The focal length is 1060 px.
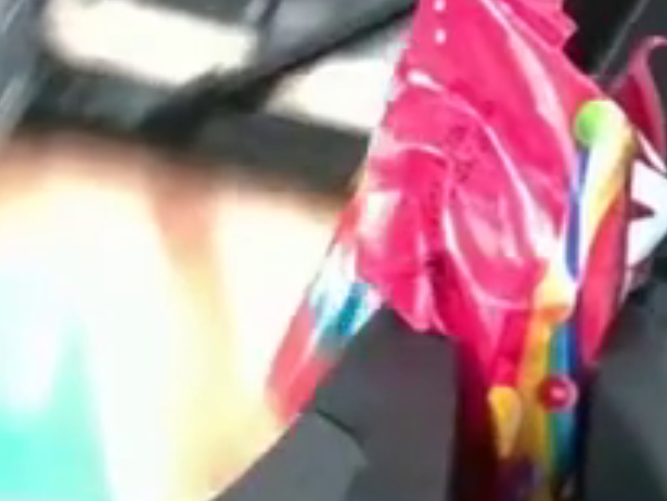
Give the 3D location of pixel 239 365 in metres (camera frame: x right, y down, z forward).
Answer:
(-0.044, 0.054, 0.511)

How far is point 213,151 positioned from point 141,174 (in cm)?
5.1

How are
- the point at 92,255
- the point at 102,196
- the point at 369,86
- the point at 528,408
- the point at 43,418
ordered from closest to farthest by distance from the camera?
the point at 528,408
the point at 43,418
the point at 92,255
the point at 102,196
the point at 369,86

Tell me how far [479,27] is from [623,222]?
0.027m

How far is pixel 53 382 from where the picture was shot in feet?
1.442

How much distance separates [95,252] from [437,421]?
479 mm

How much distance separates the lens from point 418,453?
0.071 metres

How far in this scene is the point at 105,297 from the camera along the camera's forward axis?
515 millimetres

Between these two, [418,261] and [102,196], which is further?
[102,196]

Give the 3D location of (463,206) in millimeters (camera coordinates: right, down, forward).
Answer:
(12, -4, 97)

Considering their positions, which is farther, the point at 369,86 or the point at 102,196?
the point at 369,86

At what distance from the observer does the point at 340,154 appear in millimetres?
683

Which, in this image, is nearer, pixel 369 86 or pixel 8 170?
pixel 8 170

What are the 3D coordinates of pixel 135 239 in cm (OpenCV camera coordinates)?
(-10.2, -0.7, 55.9)

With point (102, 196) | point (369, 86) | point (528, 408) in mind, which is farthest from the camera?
point (369, 86)

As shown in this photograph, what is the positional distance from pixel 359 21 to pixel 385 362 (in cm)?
53.0

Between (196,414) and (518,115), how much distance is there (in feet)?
1.297

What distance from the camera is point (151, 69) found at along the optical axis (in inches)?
26.95

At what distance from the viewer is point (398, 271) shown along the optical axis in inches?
3.86

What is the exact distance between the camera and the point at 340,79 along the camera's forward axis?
78.5cm

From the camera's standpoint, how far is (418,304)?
0.094m

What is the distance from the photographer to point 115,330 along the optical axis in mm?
500
